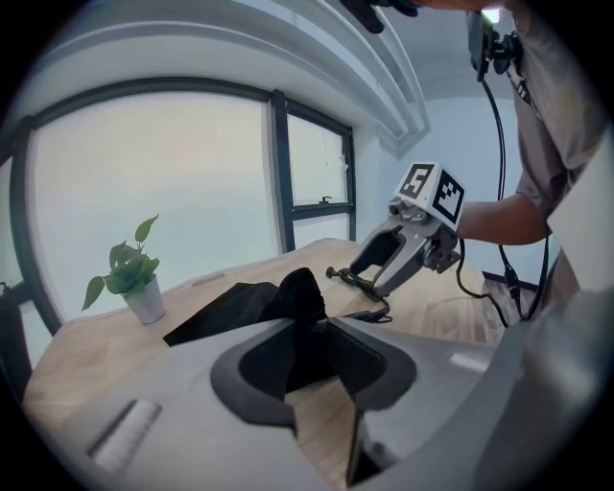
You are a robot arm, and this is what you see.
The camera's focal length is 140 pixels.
Q1. The surface at x=343, y=188 is how far from the camera?
(A) 0.88 meters
(B) 2.34 meters
(C) 1.43 meters
A1. C

Q2. Relative to the camera, is the surface at x=400, y=151 farther off than the surface at x=231, y=169?
(A) Yes
(B) No
A2. A

Q3. the surface at x=424, y=134 or the surface at x=402, y=221 nearer to camera
(A) the surface at x=424, y=134
(B) the surface at x=402, y=221
A3. B

Q4. distance the surface at x=248, y=242 and the surface at x=402, y=221
(A) 0.87 meters
(B) 2.52 meters
(C) 1.48 meters
(D) 4.27 meters
A4. A

